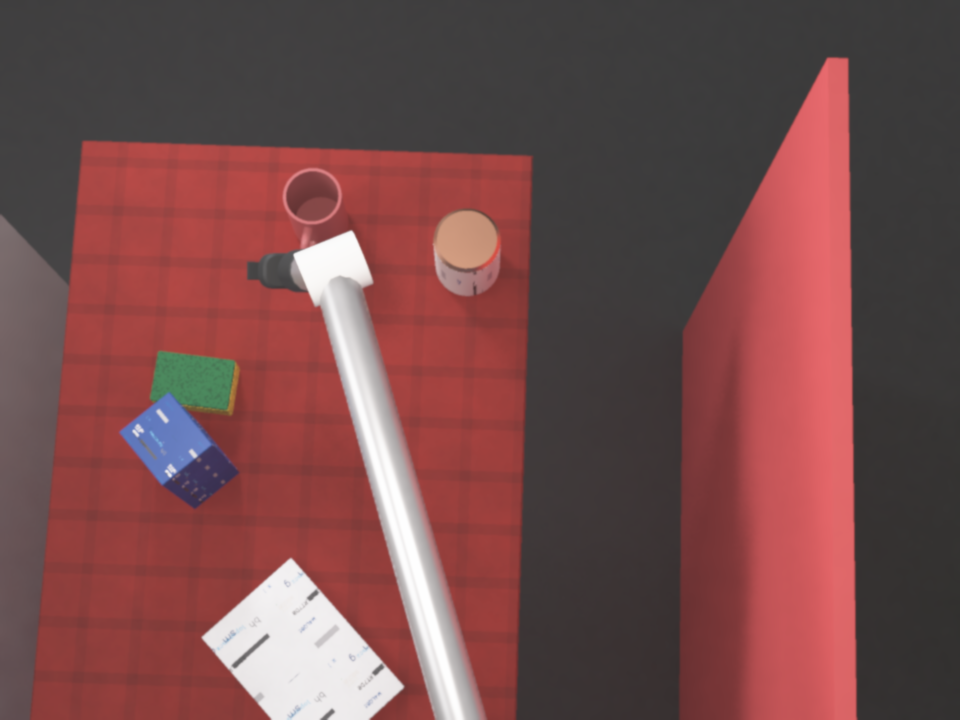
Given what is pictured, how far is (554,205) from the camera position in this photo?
288.6 centimetres

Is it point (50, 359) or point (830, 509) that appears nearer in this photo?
point (830, 509)

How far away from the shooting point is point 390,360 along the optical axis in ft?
6.217

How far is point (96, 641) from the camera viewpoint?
182.7 centimetres

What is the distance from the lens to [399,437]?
1.523 m

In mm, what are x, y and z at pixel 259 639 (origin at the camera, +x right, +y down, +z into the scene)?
(-243, 308, 1811)

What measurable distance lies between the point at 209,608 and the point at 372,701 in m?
0.211

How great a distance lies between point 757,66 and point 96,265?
1452 mm

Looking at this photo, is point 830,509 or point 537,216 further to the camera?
point 537,216

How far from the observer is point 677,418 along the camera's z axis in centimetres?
280.6

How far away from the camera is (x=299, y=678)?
1802 mm

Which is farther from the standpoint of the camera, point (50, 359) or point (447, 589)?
point (50, 359)

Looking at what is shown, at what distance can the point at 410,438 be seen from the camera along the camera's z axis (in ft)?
6.154

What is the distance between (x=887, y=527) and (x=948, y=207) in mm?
578

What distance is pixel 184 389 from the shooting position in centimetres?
184.9

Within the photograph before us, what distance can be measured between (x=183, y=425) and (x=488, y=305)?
40.9cm

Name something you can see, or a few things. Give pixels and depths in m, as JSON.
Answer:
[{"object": "box", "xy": [179, 451], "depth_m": 1.673}, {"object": "mug", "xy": [315, 204], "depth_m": 1.930}]

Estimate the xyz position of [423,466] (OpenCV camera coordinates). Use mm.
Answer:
(-64, 121, 1869)
